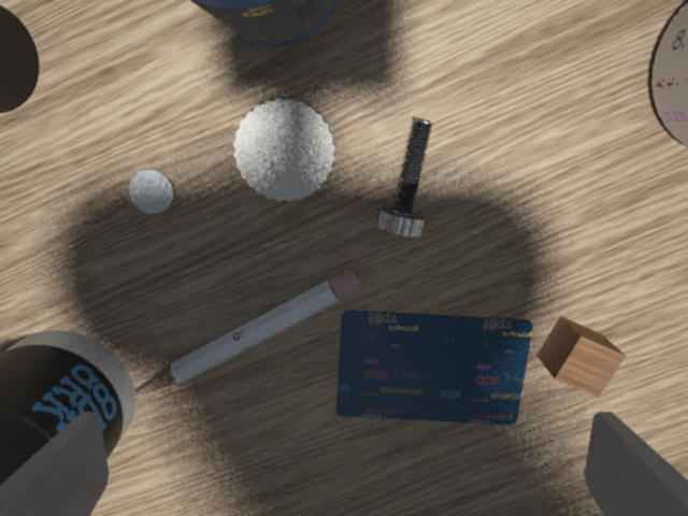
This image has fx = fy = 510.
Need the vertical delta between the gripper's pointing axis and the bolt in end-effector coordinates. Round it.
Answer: Up: 3 centimetres.
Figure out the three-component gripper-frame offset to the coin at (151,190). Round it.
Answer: Left: 8 centimetres, up: 3 centimetres, forward: 13 centimetres.
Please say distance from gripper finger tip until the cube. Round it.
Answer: 15 centimetres.
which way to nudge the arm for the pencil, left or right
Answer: Left.
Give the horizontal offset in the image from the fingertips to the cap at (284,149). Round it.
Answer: Left: 2 centimetres.
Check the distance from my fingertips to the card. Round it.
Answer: 14 centimetres.
